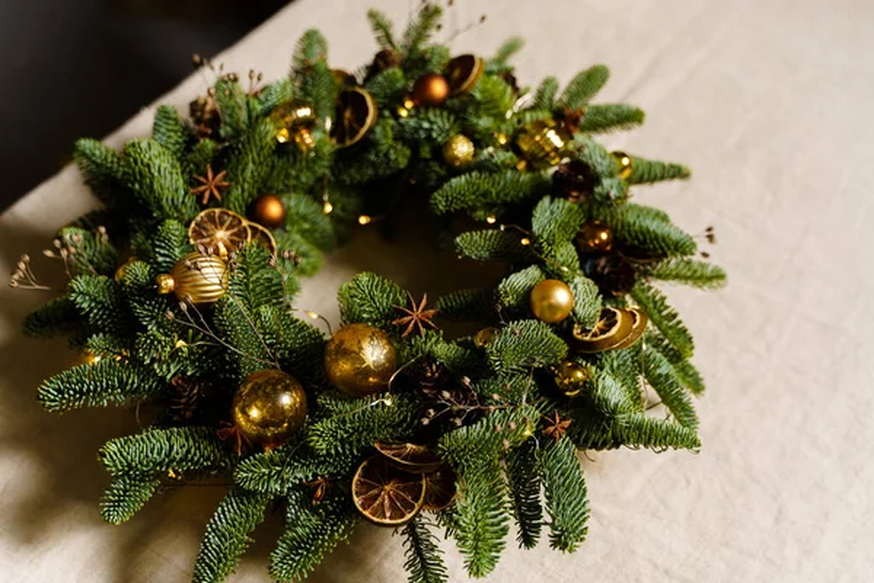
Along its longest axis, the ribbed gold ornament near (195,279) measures 51 millimetres.
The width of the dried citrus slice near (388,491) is 52 millimetres.
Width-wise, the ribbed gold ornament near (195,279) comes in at 36 millimetres.
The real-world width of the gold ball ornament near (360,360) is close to 52 millimetres.
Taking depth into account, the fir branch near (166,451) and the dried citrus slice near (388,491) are 160 millimetres apart.
